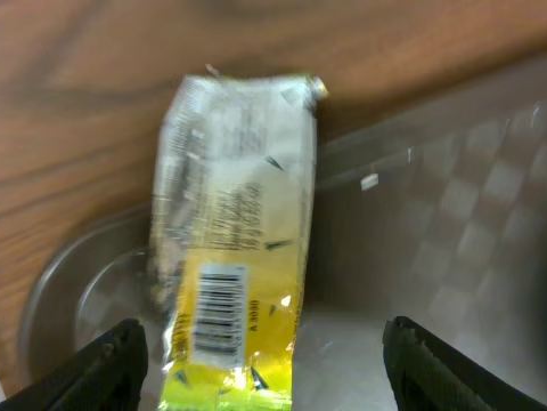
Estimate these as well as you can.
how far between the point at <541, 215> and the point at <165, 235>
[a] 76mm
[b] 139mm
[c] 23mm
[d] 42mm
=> [b] 139mm
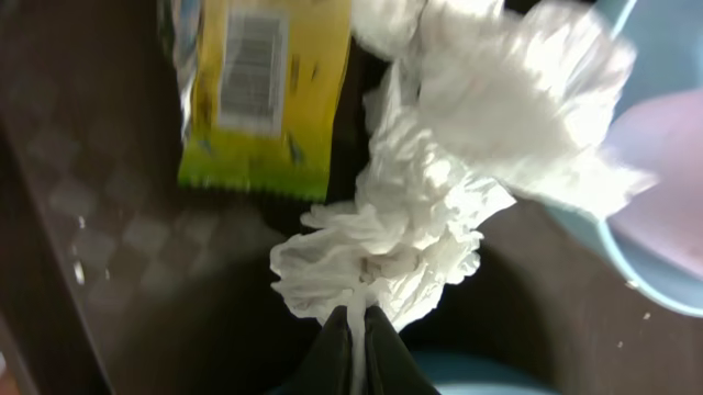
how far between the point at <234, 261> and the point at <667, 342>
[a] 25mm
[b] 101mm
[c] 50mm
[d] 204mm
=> [d] 204mm
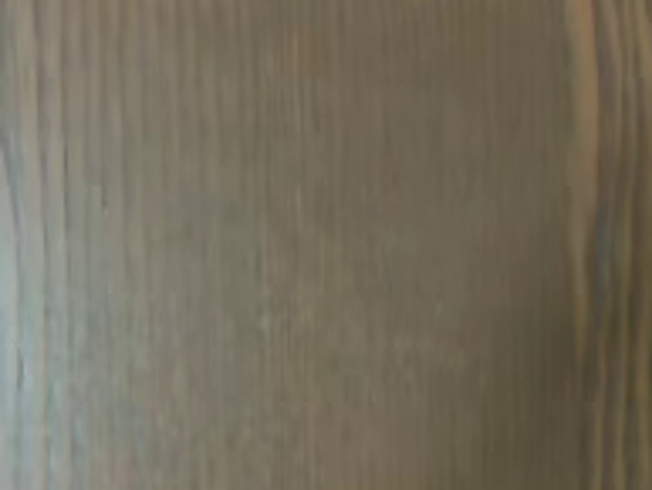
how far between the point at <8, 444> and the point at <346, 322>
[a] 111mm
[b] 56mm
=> [a] 111mm
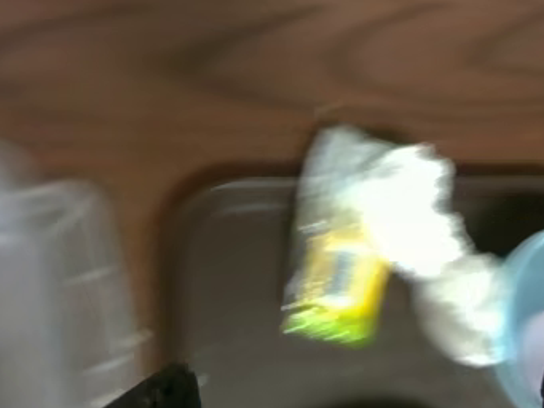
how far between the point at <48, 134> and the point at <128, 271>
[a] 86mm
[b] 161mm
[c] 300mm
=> [a] 86mm
